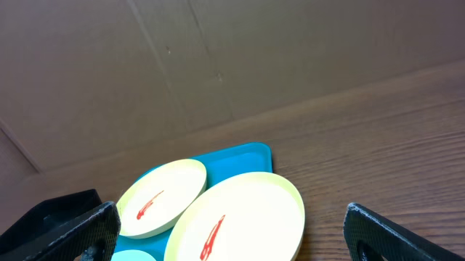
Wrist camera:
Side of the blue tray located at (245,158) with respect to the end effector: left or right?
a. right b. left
a. right
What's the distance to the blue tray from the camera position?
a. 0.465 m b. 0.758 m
a. 0.465 m
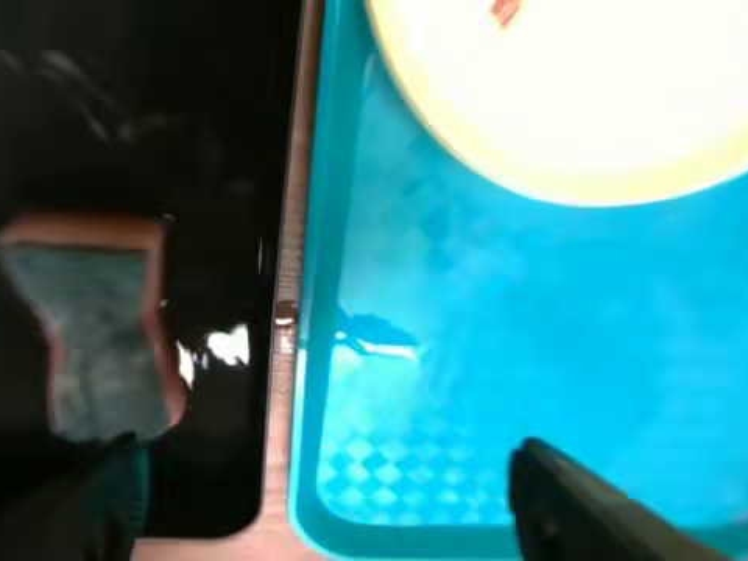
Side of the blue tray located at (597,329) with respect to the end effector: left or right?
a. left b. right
b. right
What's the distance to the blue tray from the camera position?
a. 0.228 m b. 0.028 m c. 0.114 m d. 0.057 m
a. 0.228 m
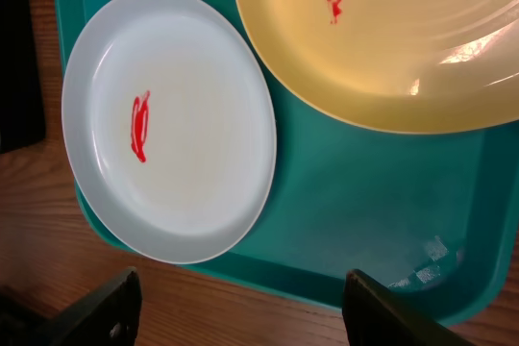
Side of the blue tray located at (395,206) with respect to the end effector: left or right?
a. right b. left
a. right
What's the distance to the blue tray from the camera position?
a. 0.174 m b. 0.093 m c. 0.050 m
a. 0.174 m
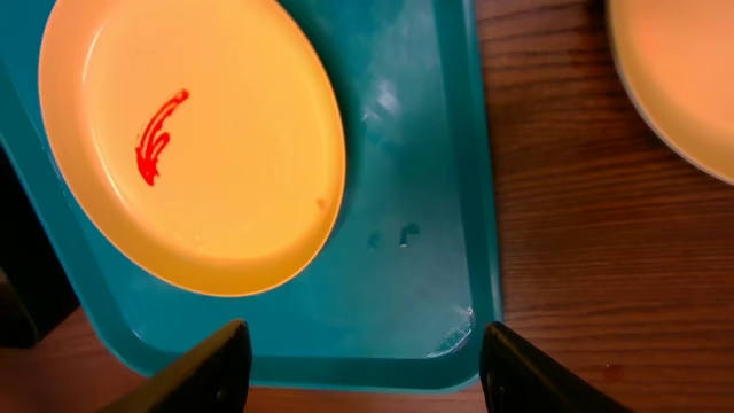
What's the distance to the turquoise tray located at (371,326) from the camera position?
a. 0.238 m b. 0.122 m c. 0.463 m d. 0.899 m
a. 0.238 m
